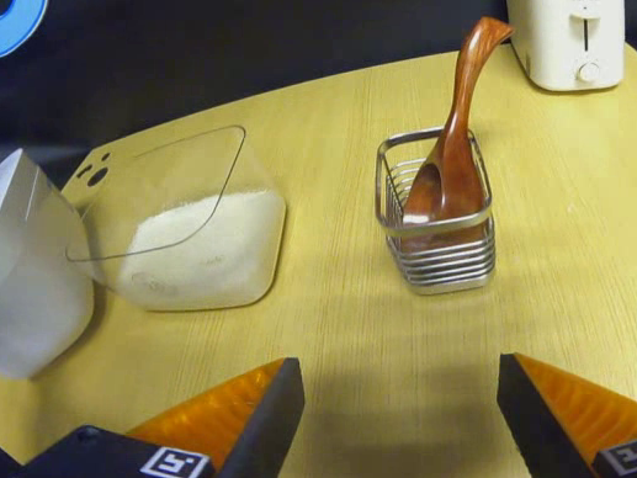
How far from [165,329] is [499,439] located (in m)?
0.323

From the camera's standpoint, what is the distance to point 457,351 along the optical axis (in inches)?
10.32

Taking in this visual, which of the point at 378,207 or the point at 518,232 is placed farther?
the point at 518,232

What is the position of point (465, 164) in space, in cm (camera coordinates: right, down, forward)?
(9.9, -5.7, 25.2)

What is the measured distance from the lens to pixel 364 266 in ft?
1.136

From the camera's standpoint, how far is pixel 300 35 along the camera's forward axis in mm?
532

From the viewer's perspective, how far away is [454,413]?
9.16 inches

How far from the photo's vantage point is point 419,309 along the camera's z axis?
297mm

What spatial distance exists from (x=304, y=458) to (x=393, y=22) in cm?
61.5

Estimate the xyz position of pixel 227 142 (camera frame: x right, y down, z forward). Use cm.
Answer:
(-9.8, -11.1, 39.7)

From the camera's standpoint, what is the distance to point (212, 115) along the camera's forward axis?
692 mm

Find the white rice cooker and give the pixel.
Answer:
[6, 267]

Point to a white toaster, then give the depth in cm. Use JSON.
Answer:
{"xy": [564, 25], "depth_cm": 30.9}

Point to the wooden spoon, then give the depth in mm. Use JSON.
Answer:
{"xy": [456, 138], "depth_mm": 256}

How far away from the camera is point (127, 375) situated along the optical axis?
357 mm

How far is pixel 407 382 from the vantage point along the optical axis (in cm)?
26.2

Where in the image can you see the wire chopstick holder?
(441, 230)

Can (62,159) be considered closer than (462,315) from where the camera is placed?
No

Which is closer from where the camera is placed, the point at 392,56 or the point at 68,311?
the point at 68,311

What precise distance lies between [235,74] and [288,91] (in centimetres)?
10.2

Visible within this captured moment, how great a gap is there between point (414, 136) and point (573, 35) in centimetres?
26.0
